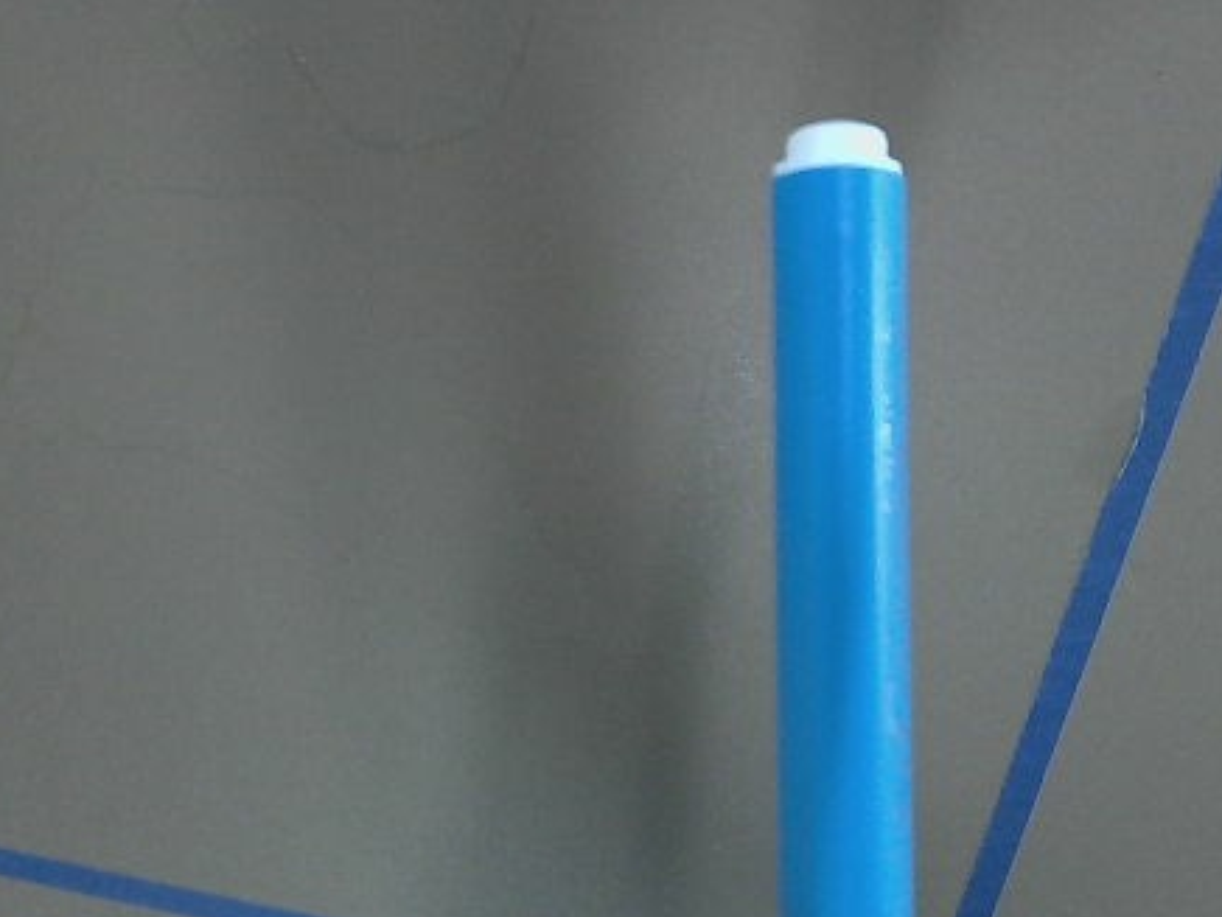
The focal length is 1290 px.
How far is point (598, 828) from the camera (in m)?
0.37
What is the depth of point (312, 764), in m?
0.37
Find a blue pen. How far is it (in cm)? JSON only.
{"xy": [839, 186], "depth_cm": 14.2}
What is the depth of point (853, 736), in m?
0.14
